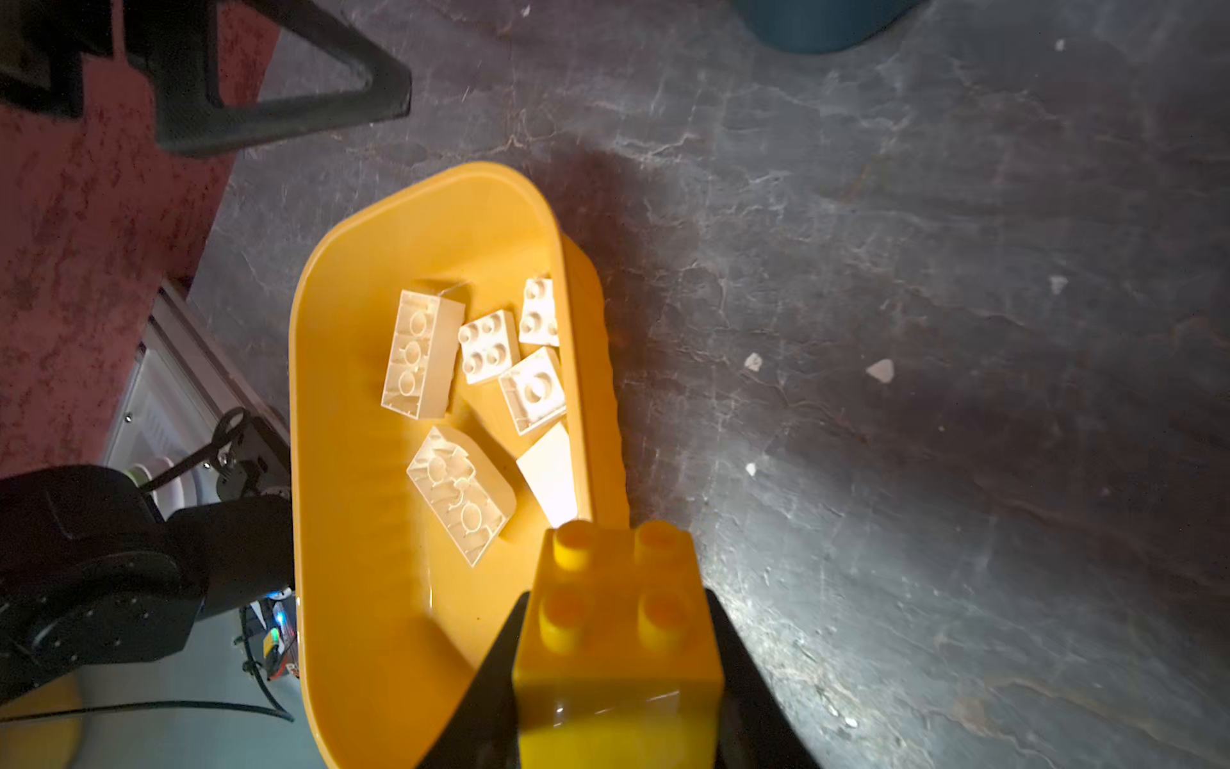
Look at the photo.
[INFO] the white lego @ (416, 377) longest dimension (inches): 2.6
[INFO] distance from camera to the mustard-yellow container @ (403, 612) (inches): 9.6
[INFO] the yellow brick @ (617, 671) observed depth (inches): 2.5
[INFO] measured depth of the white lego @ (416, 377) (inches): 9.5
